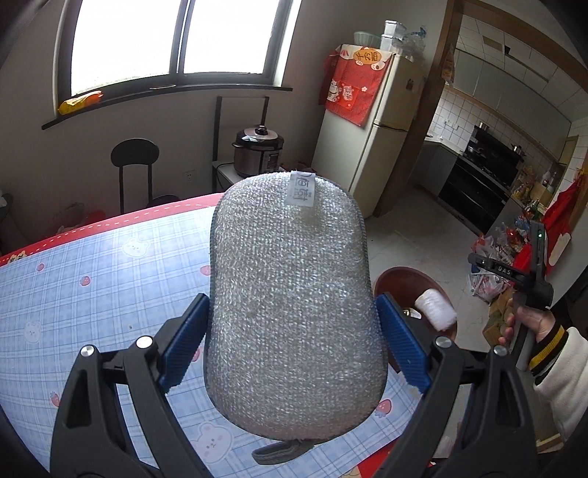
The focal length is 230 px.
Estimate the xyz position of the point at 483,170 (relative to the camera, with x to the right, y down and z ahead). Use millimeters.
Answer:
(2464, -862, 2096)

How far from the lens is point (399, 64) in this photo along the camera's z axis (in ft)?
3.088

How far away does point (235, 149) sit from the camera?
1166mm

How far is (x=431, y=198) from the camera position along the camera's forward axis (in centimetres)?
281.5

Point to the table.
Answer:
[92, 279]

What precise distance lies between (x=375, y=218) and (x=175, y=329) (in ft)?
6.973

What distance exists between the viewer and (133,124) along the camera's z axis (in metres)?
0.858

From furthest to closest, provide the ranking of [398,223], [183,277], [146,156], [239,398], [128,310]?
[398,223] → [146,156] → [183,277] → [128,310] → [239,398]

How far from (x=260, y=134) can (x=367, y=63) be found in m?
0.856

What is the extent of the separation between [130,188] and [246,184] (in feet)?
4.490

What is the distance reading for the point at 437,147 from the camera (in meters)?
2.480

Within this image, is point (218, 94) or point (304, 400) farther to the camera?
point (218, 94)

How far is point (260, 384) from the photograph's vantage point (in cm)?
7.4

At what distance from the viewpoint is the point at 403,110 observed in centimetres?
125.9

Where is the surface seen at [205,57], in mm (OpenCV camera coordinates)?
(-545, -1091, 979)

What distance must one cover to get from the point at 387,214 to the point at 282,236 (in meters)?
2.259

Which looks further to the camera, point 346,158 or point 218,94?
point 346,158

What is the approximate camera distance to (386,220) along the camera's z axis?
6.772ft
